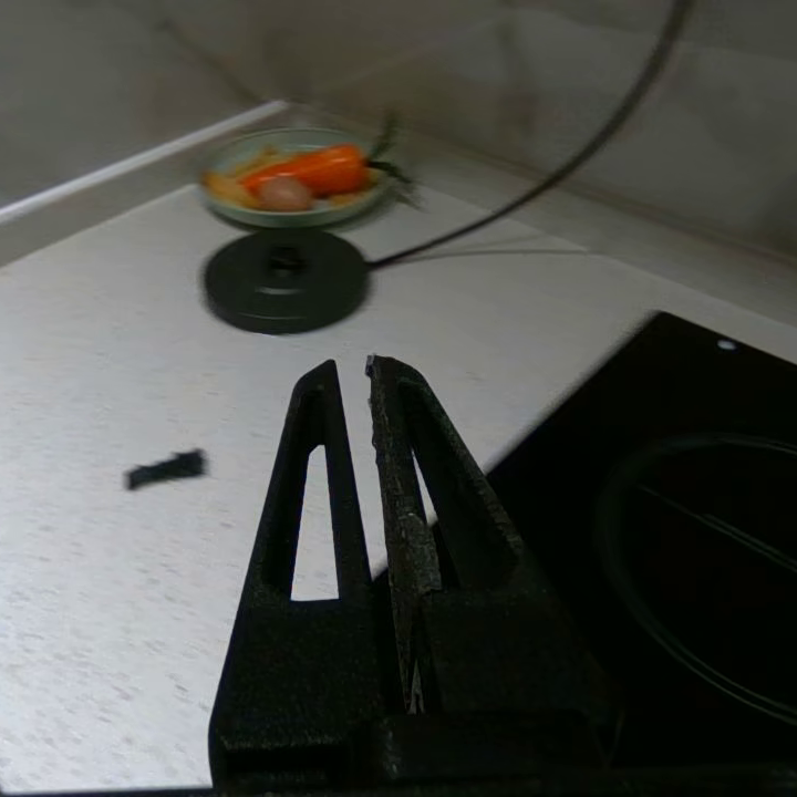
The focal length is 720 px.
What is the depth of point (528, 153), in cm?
65.9
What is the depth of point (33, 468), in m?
0.47
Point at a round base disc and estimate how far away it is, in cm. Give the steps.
Location: (289, 275)
Endpoints: (204, 282), (368, 282)
Size in the image = 368 - 204 = 164 px
True size ≈ 13.6 cm
Depth = focal length · true size / size in the image = 720 · 13.6 / 164 = 59.7 cm
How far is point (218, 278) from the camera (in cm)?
59.8
